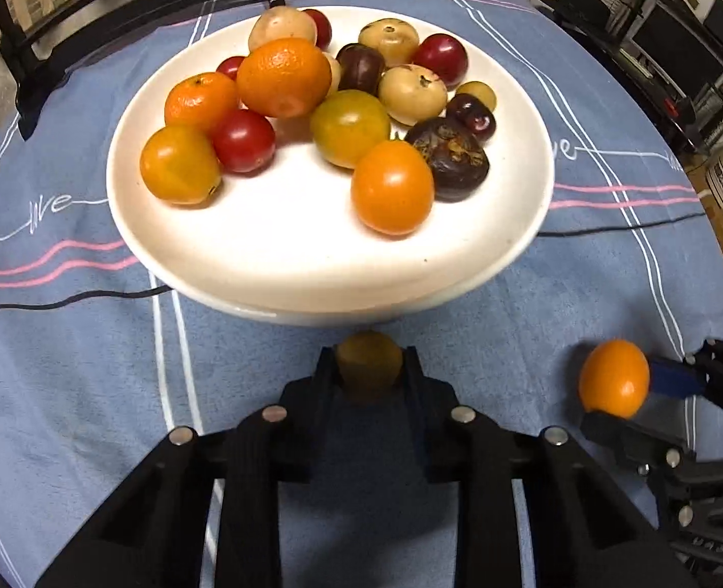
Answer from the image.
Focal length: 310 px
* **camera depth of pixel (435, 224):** 14.5cm
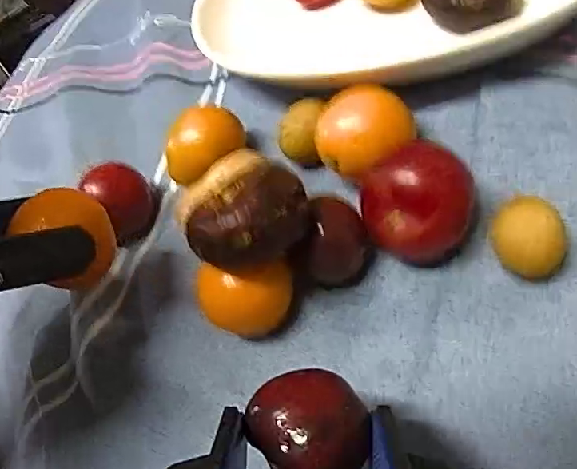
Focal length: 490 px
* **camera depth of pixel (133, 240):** 24.7cm
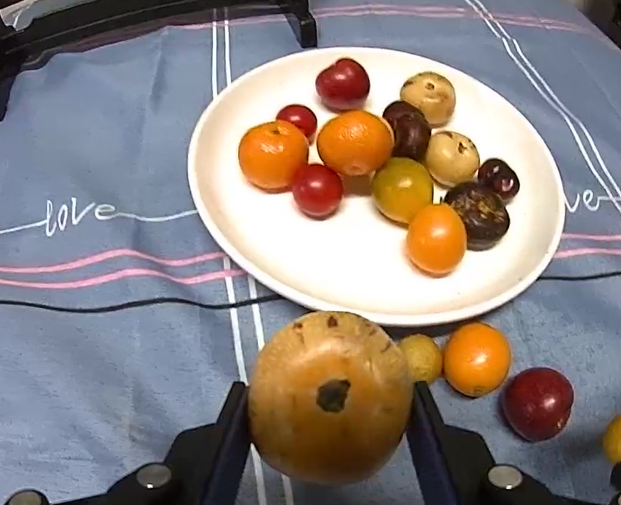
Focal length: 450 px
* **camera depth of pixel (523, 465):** 20.2cm
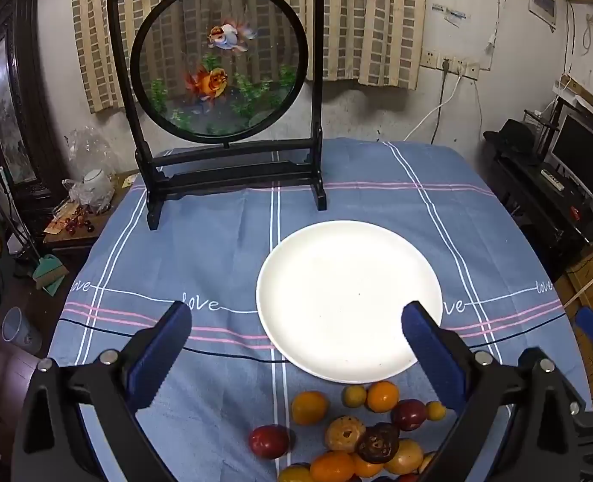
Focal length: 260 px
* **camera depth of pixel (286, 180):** 52.1cm
